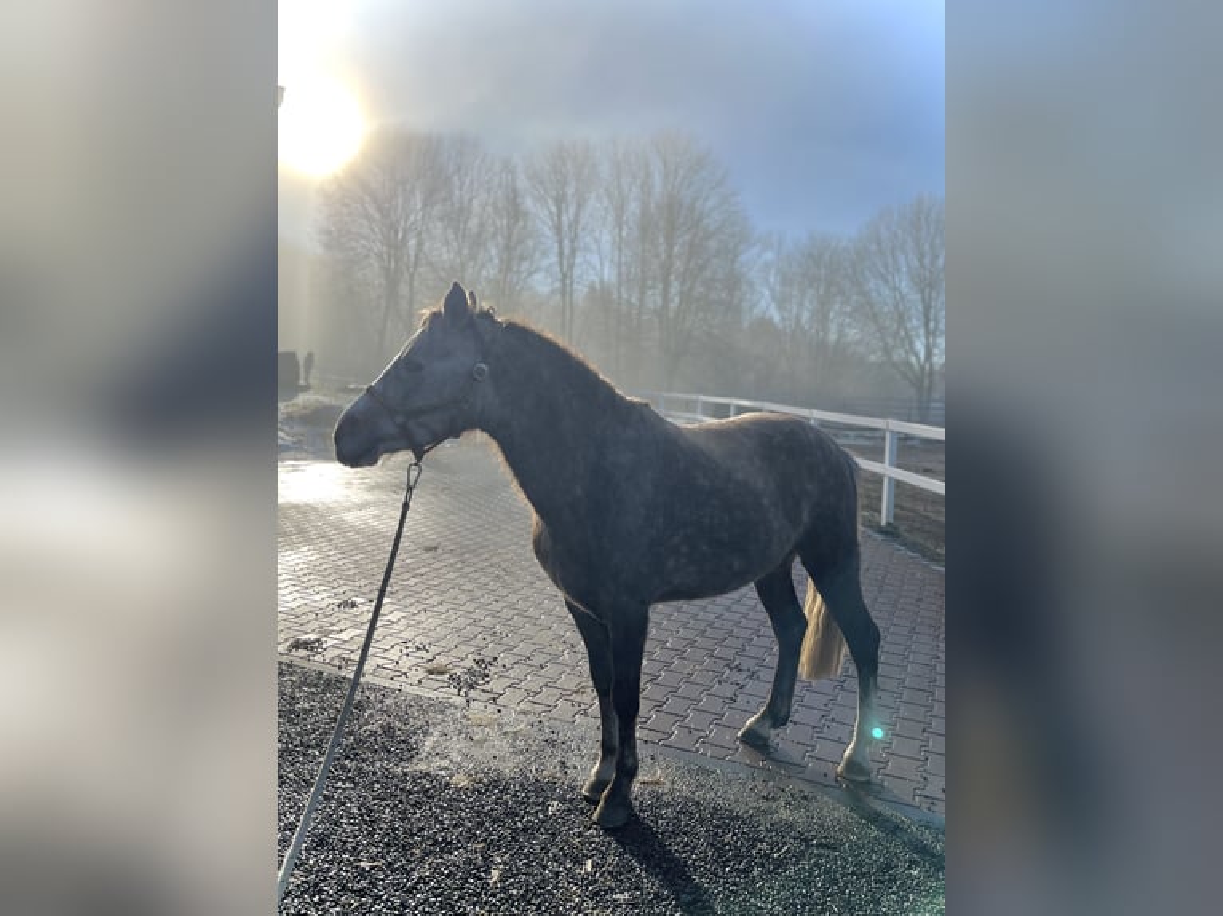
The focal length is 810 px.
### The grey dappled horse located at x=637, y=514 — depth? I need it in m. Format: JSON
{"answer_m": 2.90}

